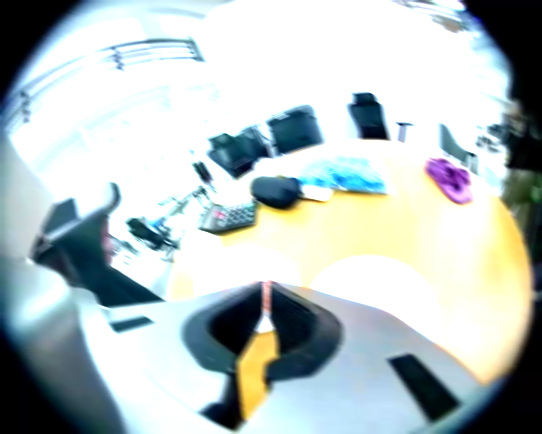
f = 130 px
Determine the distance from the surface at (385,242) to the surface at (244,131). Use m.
1.94
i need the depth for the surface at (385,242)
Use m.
0.15
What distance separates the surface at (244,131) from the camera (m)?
1.55
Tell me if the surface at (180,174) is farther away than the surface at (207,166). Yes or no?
Yes.
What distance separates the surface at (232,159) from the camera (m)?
1.45
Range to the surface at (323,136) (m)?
1.62
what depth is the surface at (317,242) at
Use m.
0.20
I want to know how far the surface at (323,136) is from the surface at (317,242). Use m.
2.05
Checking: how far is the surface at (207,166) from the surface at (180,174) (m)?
3.24
